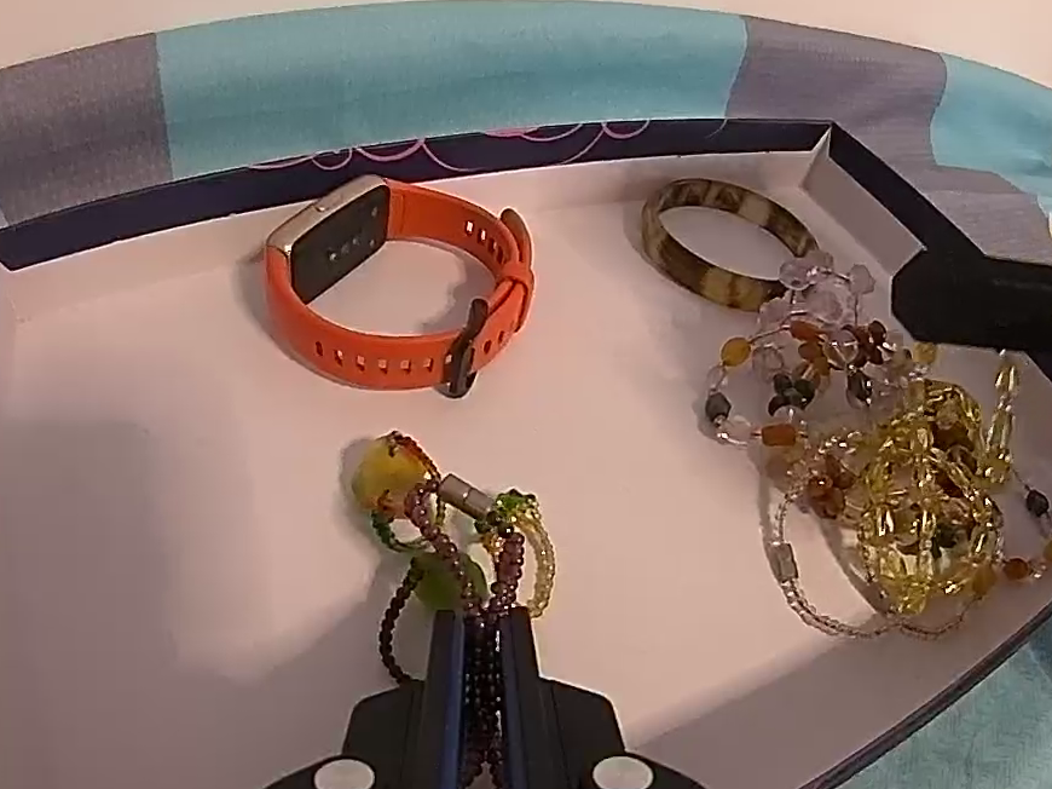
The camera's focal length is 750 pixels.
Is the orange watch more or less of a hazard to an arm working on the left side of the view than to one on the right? more
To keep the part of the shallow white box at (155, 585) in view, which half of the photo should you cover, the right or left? right
